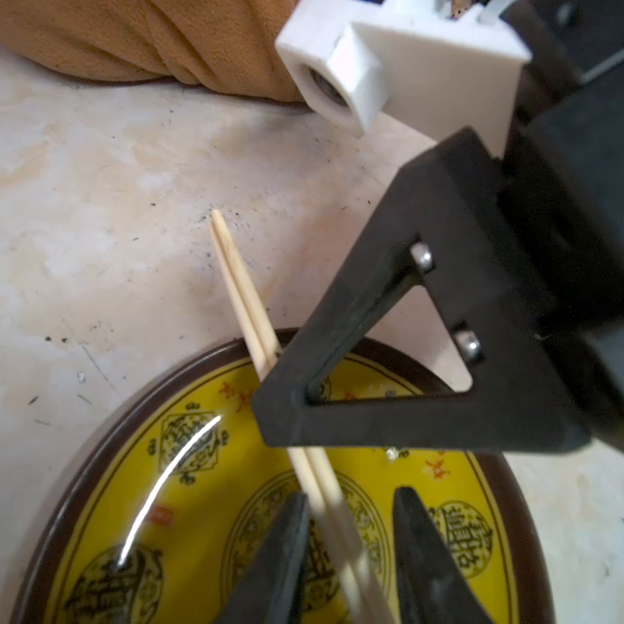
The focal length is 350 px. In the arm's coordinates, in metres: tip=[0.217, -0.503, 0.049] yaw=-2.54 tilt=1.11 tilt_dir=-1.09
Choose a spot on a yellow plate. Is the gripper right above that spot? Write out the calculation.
Yellow plate: pixel (216, 503)
Spot straight below the gripper: (346, 509)
Offset right in the image ≈ -0.037 m
Offset up in the image ≈ 0.005 m
Image right, in the arm's axes = (cos(yaw), sin(yaw)) = (cos(-2.54), sin(-2.54)) = (-0.824, -0.566)
Image up, in the arm's axes = (-sin(yaw), cos(yaw)) = (0.566, -0.824)
Move = offset right * image right + offset up * image up = -0.037 * (-0.824, -0.566) + 0.005 * (0.566, -0.824) = (0.033, 0.017) m
Goal = tip + move = (0.217, -0.503) + (0.033, 0.017) = (0.250, -0.486) m
Distance to move = sqrt(0.033^2 + 0.017^2) = 0.037 m
Lined up (within 0.02 m)? 0.037 >= 0.02, so no
